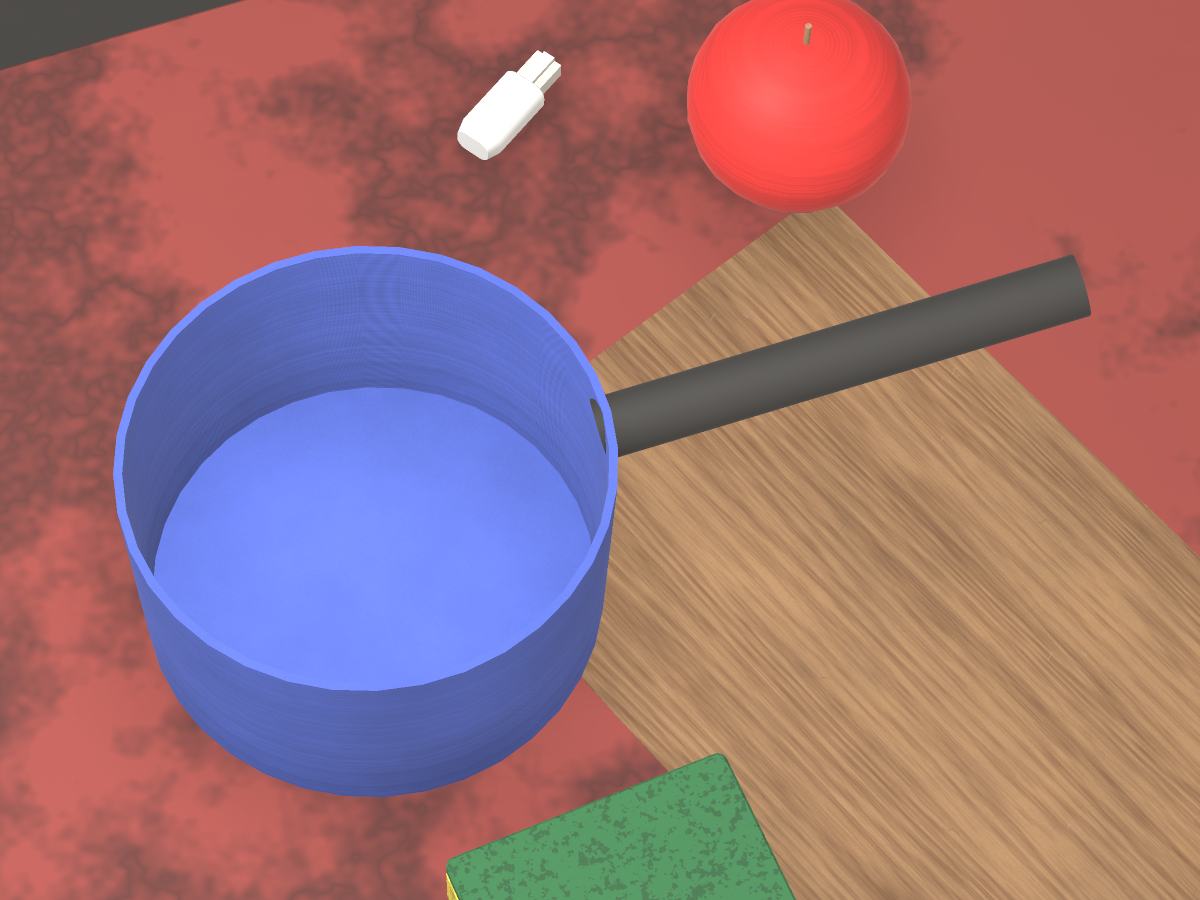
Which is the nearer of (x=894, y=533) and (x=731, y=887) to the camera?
(x=731, y=887)

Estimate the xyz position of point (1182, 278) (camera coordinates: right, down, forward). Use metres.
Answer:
(0.221, -0.065, 1.379)

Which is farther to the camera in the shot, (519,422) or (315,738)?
(519,422)

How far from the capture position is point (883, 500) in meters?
1.33

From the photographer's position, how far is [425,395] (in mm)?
1342

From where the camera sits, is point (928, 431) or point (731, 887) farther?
point (928, 431)

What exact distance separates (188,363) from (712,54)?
0.23 metres

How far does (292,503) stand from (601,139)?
197 mm

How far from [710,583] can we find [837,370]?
0.12 meters

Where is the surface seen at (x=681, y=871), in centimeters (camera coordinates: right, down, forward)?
(2.8, 14.2, 122.9)

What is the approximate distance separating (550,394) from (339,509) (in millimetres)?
92

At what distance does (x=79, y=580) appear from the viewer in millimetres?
1308

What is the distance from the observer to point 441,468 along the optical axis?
1328mm

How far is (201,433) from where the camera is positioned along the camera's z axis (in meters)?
1.31

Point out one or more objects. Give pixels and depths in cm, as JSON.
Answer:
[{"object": "plug", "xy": [508, 106], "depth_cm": 139.2}]

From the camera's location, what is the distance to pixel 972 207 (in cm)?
139.2

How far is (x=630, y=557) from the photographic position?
1.32 metres

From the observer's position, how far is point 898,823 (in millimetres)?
1270
